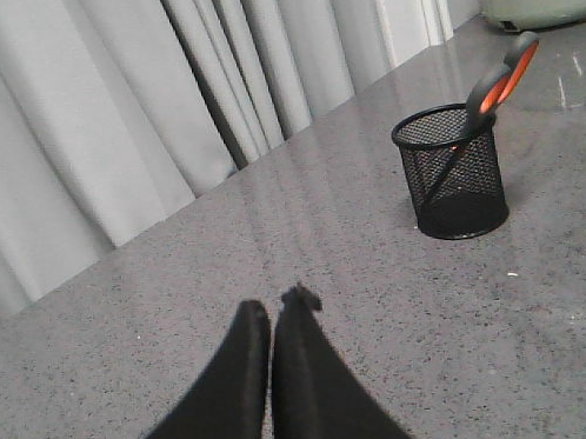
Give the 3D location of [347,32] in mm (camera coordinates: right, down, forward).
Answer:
(94, -320, 978)

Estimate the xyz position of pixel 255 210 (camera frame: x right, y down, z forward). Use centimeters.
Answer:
(-4.4, -1.1, 69.3)

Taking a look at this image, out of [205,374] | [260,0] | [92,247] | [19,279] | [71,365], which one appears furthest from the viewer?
[260,0]

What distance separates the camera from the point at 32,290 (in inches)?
25.47

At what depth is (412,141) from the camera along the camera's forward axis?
526 millimetres

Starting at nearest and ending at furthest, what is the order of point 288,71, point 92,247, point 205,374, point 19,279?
1. point 205,374
2. point 19,279
3. point 92,247
4. point 288,71

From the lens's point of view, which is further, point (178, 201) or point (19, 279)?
point (178, 201)

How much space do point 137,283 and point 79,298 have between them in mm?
66

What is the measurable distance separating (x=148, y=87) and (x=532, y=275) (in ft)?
1.71

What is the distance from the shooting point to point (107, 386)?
480 millimetres

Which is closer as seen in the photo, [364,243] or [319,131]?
[364,243]

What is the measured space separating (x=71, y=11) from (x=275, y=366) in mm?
625

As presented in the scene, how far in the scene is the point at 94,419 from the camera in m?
0.45

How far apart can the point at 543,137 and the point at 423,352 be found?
1.143 ft

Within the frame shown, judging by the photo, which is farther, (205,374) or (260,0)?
(260,0)

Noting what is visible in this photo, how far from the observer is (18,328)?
60.2cm

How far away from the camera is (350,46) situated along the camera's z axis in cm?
99.1

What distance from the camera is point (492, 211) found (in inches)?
20.26

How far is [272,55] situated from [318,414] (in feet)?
2.81

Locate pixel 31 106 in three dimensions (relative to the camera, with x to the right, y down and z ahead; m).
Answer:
(-0.291, -0.125, 0.632)

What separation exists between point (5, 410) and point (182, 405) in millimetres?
488

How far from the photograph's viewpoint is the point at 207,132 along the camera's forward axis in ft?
2.71

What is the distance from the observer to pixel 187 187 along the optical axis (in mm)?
779
